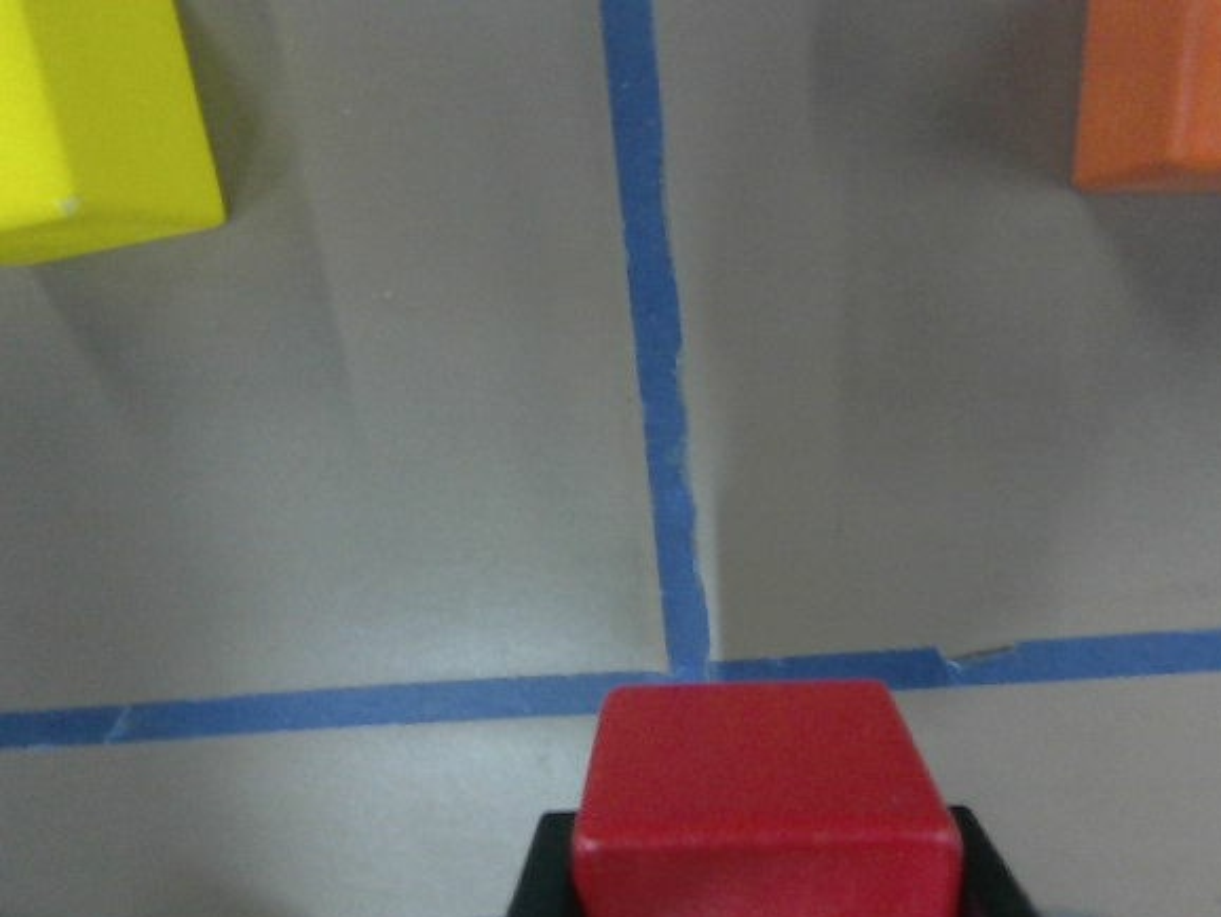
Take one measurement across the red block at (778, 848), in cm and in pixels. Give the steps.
True size ≈ 4.9 cm
Edge pixels: (575, 848), (960, 848)
Size in pixels = 960 − 575 = 385 px
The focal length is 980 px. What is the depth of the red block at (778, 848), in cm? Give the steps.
Distance from the camera = focal length × true size ÷ size in pixels = 980 × 4.9 ÷ 385 = 12.5 cm
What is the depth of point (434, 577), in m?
0.217
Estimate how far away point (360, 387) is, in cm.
20.8
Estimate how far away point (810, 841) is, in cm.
12.3
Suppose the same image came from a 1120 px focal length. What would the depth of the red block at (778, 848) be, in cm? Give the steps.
Distance from the camera = focal length × true size ÷ size in pixels = 1120 × 4.9 ÷ 385 = 14.3 cm
